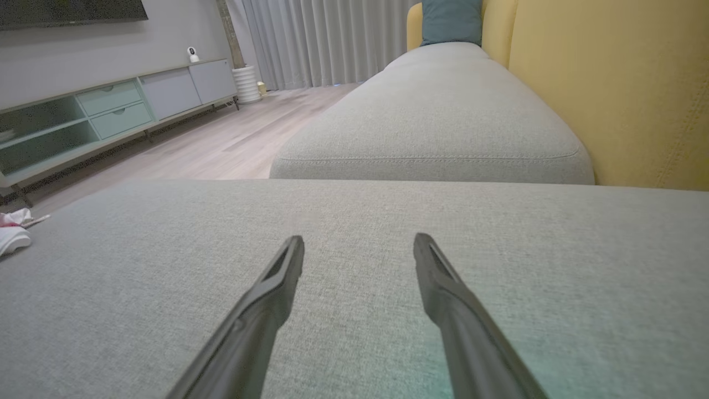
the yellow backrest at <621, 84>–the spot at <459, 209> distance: 37.2 centimeters
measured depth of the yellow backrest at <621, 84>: 36.2 centimeters
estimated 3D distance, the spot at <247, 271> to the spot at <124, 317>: 7.6 centimeters
